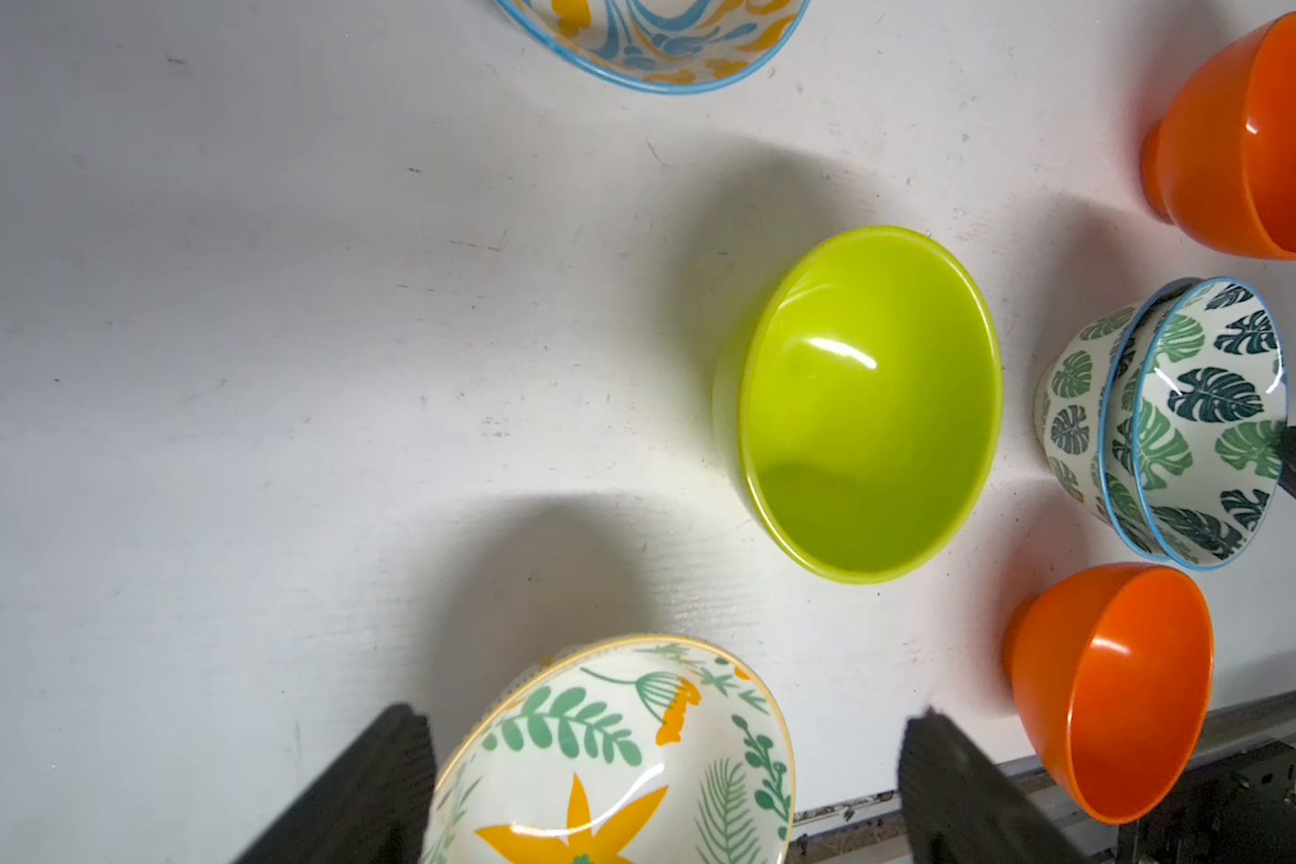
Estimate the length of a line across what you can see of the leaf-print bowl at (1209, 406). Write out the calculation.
Real size ≈ 12.0 cm
Opposite edges: (1208, 281), (1208, 568)
Size in pixels = 568 - 281 = 287 px
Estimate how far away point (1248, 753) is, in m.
0.43
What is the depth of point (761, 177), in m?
0.24
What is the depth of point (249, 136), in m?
0.18
